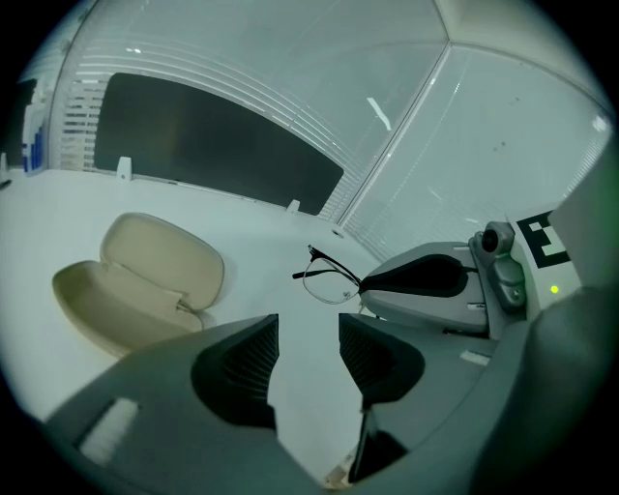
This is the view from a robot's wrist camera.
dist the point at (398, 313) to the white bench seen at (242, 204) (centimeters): 45
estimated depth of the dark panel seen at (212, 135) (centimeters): 28
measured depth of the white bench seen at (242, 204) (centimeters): 41
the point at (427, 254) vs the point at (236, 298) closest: point at (427, 254)
